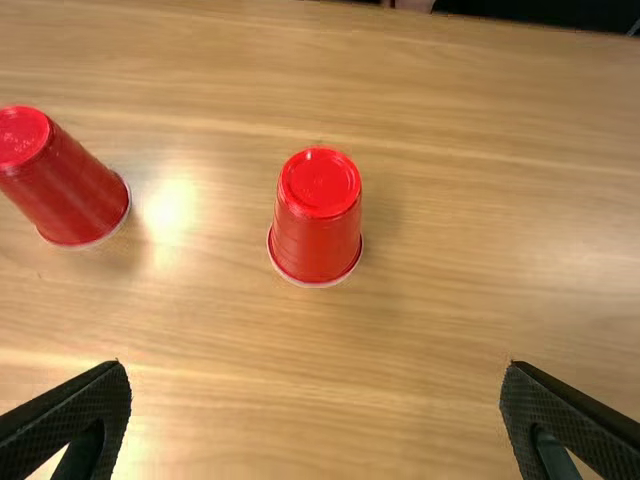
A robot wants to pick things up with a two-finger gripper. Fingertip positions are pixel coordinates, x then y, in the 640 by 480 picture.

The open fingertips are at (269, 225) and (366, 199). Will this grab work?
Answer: Yes

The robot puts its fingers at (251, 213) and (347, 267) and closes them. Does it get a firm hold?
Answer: No

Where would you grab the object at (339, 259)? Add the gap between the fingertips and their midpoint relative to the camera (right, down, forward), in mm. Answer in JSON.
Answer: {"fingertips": [[264, 207], [370, 219]], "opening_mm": 86, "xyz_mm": [3, -23, 316]}

